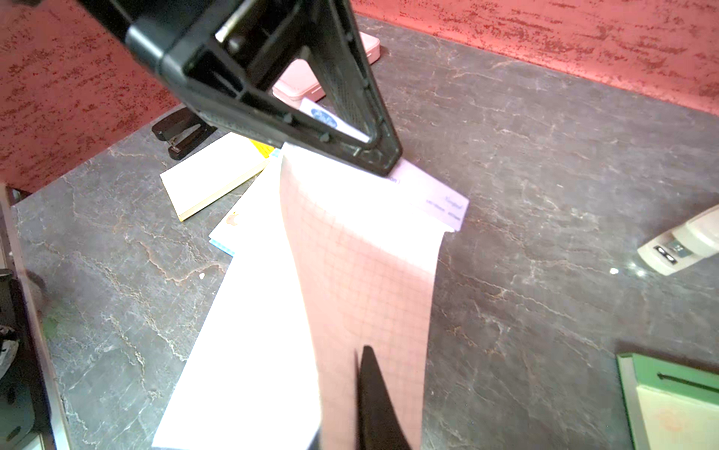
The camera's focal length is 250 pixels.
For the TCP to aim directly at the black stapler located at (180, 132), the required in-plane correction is 0.264 m to the left and 0.030 m up.
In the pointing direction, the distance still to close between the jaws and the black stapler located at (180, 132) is 0.328 m.
